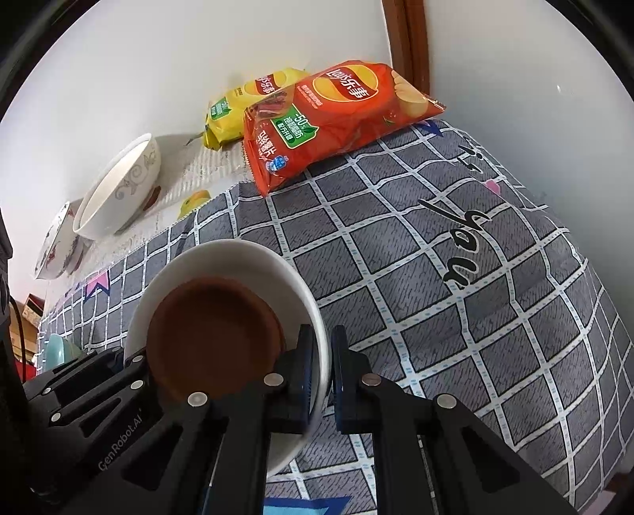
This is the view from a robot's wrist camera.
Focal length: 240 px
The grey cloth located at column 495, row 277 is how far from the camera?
4.9 inches.
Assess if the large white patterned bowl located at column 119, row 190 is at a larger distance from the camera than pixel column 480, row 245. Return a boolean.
True
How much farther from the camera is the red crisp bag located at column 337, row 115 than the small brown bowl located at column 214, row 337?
2.5 inches.
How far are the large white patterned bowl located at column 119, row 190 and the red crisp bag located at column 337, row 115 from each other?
10.6 inches.
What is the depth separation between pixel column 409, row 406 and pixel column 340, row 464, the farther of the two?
1.8 inches.
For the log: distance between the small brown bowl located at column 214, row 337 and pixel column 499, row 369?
6.6 inches.
